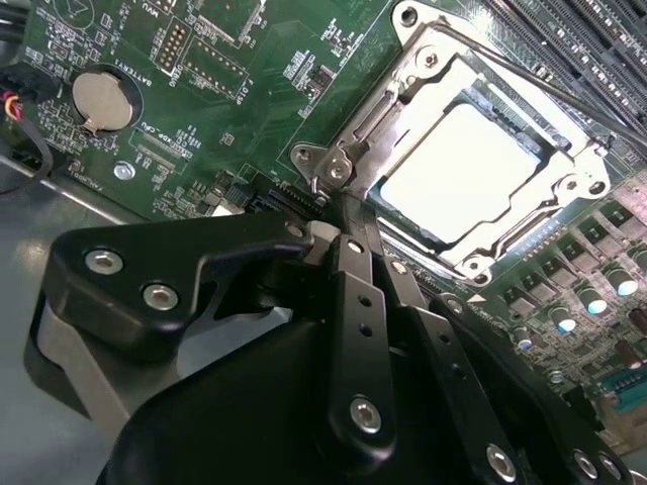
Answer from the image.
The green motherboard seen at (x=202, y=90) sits 14 cm from the camera.
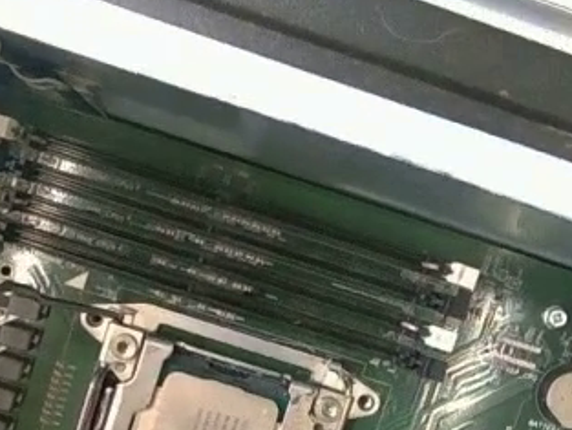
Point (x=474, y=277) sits 23 cm from the camera.
